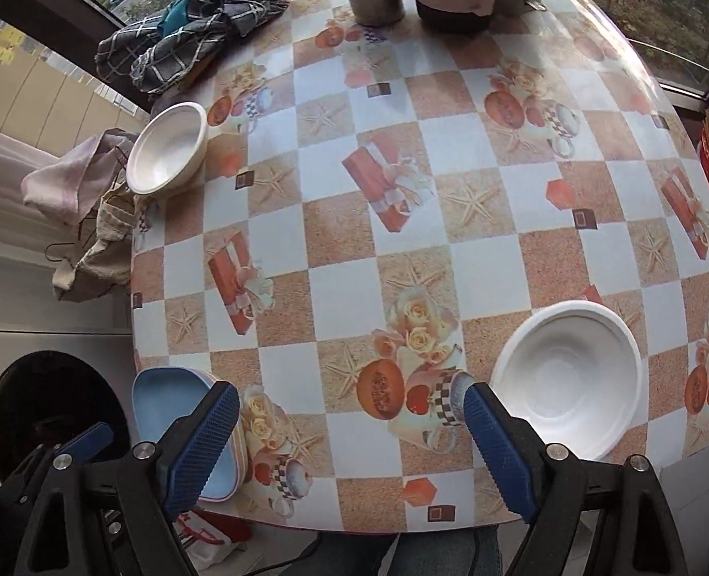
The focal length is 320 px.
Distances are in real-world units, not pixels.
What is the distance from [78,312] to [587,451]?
1276 millimetres

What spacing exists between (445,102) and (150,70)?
15.33 inches

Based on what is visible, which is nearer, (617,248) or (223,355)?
(617,248)

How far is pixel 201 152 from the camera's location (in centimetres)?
31.5

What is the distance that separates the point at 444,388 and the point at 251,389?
181mm

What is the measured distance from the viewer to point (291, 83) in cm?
32.6

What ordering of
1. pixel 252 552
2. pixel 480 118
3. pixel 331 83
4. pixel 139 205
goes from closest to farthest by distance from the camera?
pixel 480 118 < pixel 331 83 < pixel 139 205 < pixel 252 552

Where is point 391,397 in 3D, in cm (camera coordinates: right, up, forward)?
(3.2, -9.2, 25.9)

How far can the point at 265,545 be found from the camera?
81.3 centimetres

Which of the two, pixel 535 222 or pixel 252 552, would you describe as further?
pixel 252 552

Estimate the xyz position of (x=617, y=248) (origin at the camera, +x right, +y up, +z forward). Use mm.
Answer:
(245, 39, 222)

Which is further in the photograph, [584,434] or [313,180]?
[313,180]

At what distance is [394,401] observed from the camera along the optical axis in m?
0.26

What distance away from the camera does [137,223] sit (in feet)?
1.17

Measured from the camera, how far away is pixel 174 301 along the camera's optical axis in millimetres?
325

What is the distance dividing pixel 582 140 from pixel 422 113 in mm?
171

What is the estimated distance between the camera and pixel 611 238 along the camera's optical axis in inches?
8.84

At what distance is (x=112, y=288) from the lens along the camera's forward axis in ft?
1.70

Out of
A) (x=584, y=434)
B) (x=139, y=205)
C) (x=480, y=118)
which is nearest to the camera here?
(x=584, y=434)

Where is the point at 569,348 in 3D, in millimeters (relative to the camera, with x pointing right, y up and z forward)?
(178, -48, 218)

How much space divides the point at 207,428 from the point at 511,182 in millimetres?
289

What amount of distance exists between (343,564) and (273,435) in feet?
0.84

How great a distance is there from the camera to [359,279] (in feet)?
0.91
